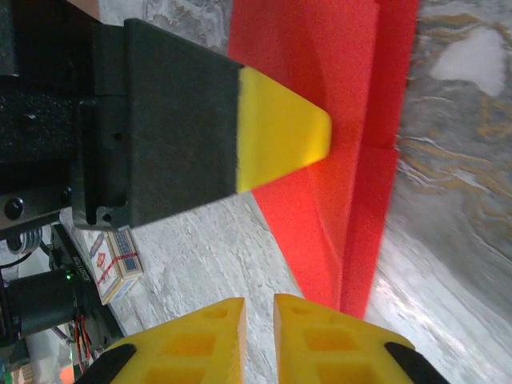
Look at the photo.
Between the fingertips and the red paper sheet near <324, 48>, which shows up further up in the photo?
The red paper sheet near <324, 48>.
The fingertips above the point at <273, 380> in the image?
Yes.
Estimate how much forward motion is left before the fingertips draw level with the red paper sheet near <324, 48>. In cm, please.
7.3 cm.
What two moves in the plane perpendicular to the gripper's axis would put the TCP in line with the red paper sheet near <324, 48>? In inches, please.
Right: 1.1 in; up: 2.8 in.
